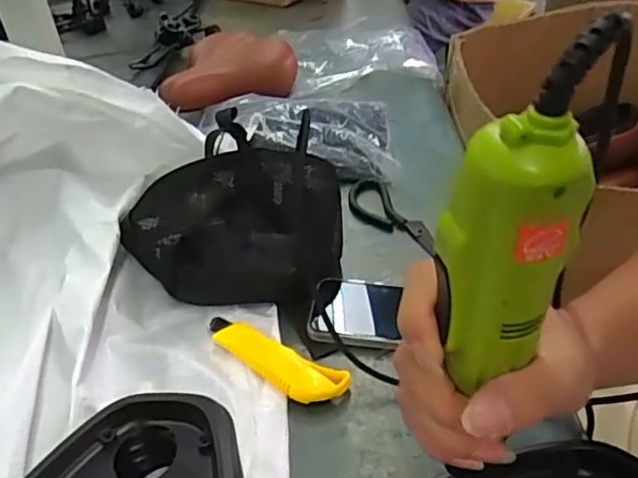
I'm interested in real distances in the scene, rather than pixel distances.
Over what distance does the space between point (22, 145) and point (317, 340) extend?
1.394ft

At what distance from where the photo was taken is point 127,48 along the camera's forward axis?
1111 mm

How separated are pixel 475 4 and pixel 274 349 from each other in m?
1.48

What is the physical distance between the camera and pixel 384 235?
67.3 cm

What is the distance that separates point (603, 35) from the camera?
18.7 centimetres

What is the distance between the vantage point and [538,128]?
0.20 metres

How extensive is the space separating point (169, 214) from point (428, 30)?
1287 millimetres

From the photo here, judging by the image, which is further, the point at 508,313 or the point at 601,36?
the point at 508,313

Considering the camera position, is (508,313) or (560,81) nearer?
(560,81)

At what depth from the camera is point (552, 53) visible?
1037mm

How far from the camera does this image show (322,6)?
1342 mm

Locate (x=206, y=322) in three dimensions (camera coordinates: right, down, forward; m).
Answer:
(-0.110, 0.081, 0.576)

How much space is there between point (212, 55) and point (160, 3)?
497mm

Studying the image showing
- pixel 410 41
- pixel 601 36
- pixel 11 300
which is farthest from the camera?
pixel 410 41

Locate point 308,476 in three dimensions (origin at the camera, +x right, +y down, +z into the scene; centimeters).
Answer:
(-0.8, 18.2, 45.2)

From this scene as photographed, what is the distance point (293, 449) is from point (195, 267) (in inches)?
7.78

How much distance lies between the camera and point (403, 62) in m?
0.99

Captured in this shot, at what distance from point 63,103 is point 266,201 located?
9.32 inches

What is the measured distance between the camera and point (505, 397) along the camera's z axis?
0.828 ft

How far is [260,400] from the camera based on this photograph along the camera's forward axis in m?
0.50

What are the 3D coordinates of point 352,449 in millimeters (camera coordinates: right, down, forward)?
(27, 168, 469)

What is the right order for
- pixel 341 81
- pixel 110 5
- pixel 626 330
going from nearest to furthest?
1. pixel 626 330
2. pixel 341 81
3. pixel 110 5

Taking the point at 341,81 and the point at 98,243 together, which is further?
the point at 341,81
